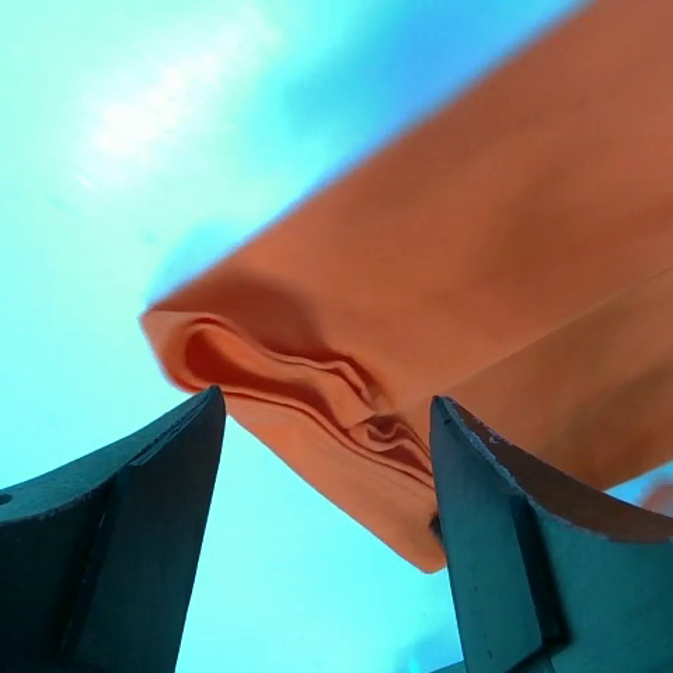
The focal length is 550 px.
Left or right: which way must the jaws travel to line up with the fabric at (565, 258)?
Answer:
right
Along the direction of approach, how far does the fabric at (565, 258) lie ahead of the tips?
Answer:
3.4 in
